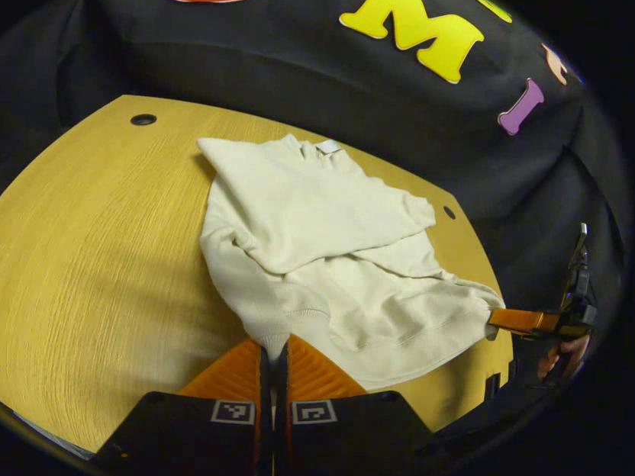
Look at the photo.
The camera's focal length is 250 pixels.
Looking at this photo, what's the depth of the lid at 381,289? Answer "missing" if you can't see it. missing
Checking: how far is the surface at 118,291 from the sweatshirt at 317,246? Answer "missing" if you can't see it. 213 millimetres.
For this image, determine the depth of the yellow wooden table at 82,262. Answer "missing" if you can't see it. 153 millimetres.
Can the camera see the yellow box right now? No.
Depth of the surface at 94,162 from the viewer? 223 millimetres.
